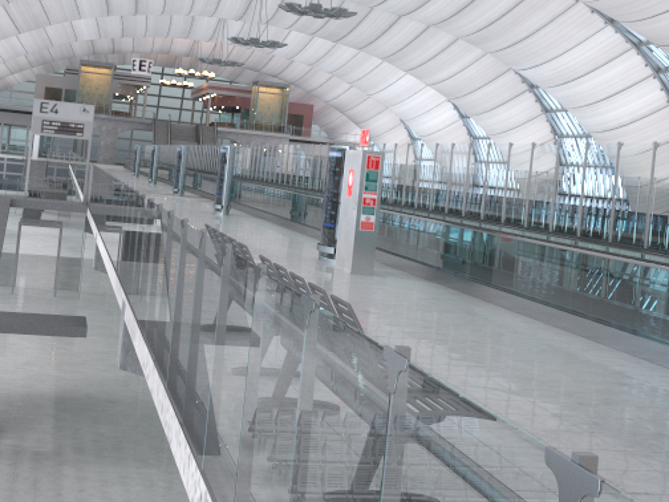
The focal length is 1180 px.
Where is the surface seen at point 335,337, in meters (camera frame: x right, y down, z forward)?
(0.00, 0.24, 3.26)

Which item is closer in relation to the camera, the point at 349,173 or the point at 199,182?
the point at 349,173

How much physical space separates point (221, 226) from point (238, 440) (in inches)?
861

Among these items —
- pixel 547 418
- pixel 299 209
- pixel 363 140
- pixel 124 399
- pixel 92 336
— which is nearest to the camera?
pixel 547 418

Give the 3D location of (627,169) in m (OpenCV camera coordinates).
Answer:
(3.76, -1.05, 14.94)

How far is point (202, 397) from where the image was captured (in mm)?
5802

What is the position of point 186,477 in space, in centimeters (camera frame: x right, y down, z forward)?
(-76, 117, 624)

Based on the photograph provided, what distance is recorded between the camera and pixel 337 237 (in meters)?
18.1

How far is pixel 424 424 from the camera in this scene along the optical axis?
245cm

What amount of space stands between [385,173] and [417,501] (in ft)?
78.4

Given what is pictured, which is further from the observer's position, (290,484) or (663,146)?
(663,146)

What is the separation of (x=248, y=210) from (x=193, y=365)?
28.0 meters

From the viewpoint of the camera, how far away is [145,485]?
77.1ft

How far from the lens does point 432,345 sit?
10517mm

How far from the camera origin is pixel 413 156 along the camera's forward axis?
954 inches

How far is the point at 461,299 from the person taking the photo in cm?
1498

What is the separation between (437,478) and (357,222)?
585 inches

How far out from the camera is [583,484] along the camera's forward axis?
5.63 ft

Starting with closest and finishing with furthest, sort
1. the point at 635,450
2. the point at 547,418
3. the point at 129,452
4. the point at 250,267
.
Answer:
1. the point at 250,267
2. the point at 635,450
3. the point at 547,418
4. the point at 129,452

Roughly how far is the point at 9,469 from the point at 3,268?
27700mm

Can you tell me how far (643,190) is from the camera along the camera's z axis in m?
14.5

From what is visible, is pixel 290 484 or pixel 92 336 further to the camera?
pixel 92 336

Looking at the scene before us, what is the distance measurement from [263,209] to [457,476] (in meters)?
30.3
